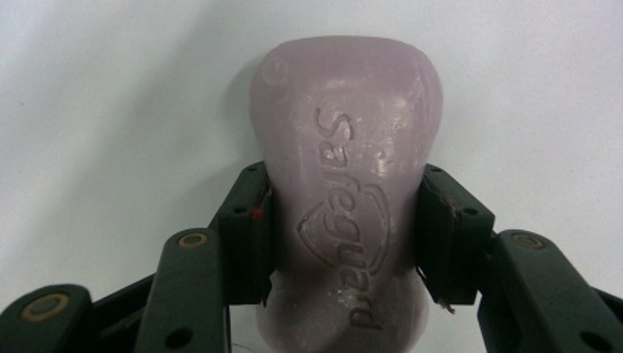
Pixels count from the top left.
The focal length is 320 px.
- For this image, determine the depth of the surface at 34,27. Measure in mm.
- Looks like 100mm.
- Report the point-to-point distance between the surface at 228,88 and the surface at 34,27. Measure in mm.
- About 63mm.
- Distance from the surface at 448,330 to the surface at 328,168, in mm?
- That's roughly 91mm.
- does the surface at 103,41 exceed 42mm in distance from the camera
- Yes
